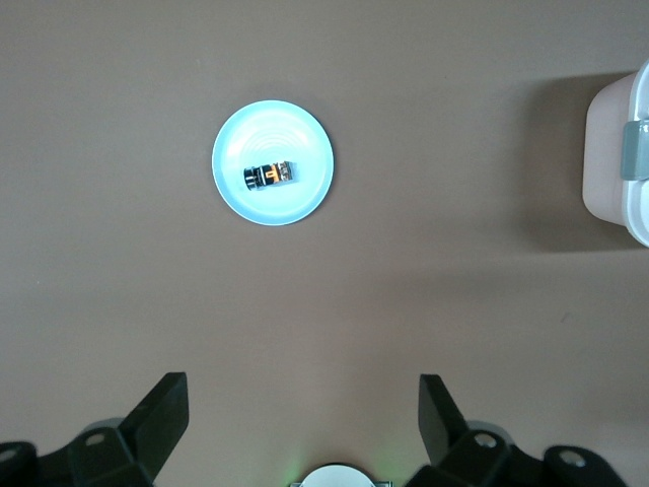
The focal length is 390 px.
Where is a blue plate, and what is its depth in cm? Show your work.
Location: (271, 131)
Edges: (272, 100), (272, 224)
Span in pixels = 224 - 100 = 124 px
Physical span ~ 18.5 cm
Depth = focal length * physical span / span in pixels = 390 * 18.5 / 124 = 58.2 cm
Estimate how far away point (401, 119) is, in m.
0.587
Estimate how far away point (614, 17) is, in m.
0.544
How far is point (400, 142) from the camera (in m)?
0.593
